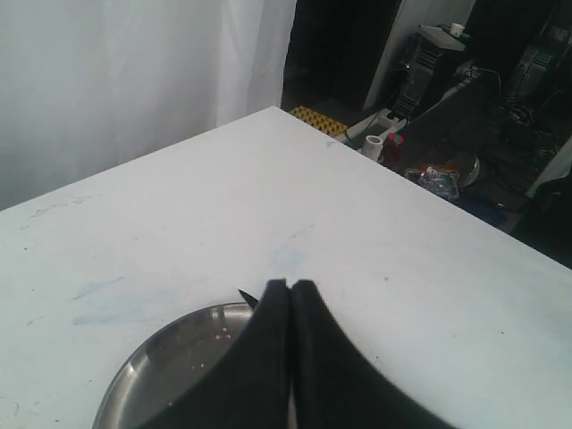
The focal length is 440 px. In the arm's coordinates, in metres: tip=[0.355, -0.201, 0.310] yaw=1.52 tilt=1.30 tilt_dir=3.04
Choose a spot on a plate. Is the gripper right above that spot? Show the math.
Plate: pixel (173, 359)
Spot straight below the gripper: below the image
Offset right in the image ≈ -0.052 m
Offset up in the image ≈ 0.168 m
Image right, in the arm's axes = (cos(yaw), sin(yaw)) = (cos(1.52), sin(1.52)) = (0.051, 0.999)
Image up, in the arm's axes = (-sin(yaw), cos(yaw)) = (-0.999, 0.051)
Move = offset right * image right + offset up * image up = -0.052 * (0.051, 0.999) + 0.168 * (-0.999, 0.051) = (-0.170, -0.043) m
Target = tip + move = (0.355, -0.201) + (-0.170, -0.043) = (0.185, -0.244) m
Distance to move = sqrt((-0.170)^2 + (-0.043)^2) = 0.175 m
Lined up (within 0.02 m)? 0.175 >= 0.02, so no
